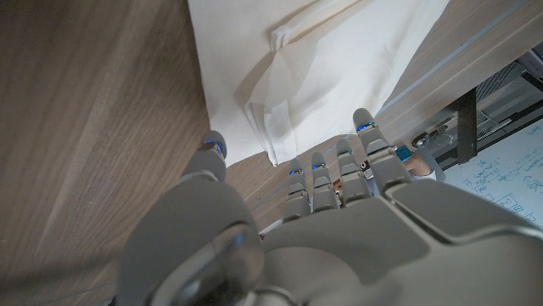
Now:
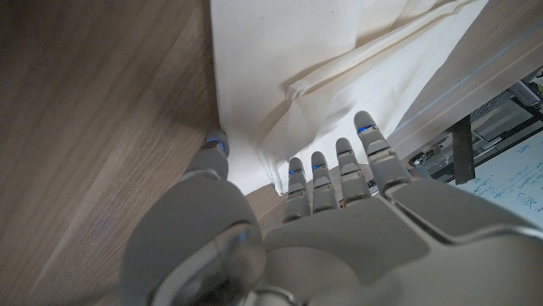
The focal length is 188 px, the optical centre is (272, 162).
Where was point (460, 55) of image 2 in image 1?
[462, 12]
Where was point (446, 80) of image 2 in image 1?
[447, 42]
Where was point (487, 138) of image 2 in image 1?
[496, 119]
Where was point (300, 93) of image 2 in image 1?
[284, 41]
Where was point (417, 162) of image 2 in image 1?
[419, 143]
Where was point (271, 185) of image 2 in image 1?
[265, 154]
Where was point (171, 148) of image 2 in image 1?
[156, 101]
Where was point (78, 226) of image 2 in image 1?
[73, 182]
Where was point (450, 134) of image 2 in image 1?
[455, 113]
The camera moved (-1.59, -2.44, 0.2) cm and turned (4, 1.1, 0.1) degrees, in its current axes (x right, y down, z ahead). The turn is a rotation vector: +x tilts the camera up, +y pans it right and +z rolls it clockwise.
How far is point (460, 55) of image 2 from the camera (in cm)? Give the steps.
In image 1: (462, 12)
Lens distortion: small, but non-square pixels can throw off triangulation
Depth ≈ 23.7 cm
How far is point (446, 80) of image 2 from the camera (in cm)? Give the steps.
In image 1: (447, 42)
Lens distortion: small, but non-square pixels can throw off triangulation
Depth ≈ 27.4 cm
